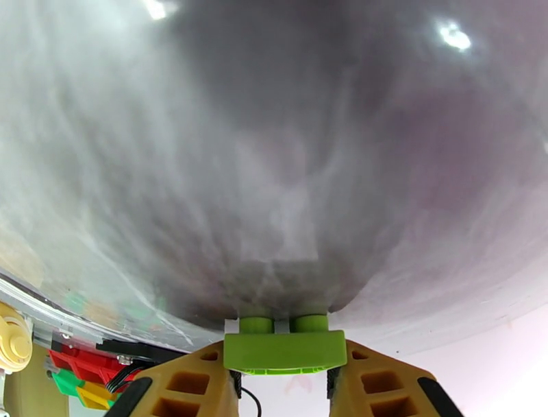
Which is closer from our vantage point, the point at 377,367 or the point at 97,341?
the point at 377,367

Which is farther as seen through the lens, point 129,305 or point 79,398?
point 79,398

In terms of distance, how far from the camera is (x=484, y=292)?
3.18 inches

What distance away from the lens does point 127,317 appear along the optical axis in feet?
0.278

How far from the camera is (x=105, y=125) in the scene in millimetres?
21

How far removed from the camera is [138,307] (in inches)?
2.82

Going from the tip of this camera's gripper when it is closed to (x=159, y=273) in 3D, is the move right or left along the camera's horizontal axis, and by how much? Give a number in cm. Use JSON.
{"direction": "left", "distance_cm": 2.5}

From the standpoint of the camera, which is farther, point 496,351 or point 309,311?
point 496,351

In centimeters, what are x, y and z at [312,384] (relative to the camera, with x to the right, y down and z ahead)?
(5.8, 33.0, 46.6)

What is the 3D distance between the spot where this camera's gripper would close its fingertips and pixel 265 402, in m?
0.515

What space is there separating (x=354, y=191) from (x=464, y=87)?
0.016 metres

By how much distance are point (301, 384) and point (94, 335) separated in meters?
0.436

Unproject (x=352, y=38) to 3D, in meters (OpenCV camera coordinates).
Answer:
(0.005, -0.011, 0.016)

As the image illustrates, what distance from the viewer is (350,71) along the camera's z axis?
0.060 ft

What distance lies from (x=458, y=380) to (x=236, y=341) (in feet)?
1.723

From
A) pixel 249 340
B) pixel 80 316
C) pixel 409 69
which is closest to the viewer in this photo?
pixel 409 69

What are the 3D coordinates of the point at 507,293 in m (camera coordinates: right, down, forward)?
(0.104, 0.038, 0.095)

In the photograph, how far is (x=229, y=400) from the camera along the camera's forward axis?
0.062 meters

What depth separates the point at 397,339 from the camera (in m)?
0.156

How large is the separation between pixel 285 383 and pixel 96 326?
1.552ft

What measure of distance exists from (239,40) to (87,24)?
0.038 feet

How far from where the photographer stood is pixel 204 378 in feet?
0.217

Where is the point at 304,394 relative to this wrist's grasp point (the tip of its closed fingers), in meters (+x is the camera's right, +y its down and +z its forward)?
(0.041, 0.303, 0.371)

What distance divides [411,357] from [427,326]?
398 mm

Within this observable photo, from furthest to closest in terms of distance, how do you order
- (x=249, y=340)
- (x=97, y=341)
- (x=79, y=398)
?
(x=79, y=398)
(x=97, y=341)
(x=249, y=340)

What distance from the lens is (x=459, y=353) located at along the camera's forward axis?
39.2 cm

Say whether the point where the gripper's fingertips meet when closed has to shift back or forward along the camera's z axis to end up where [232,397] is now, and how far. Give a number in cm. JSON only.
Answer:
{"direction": "back", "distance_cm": 2.3}
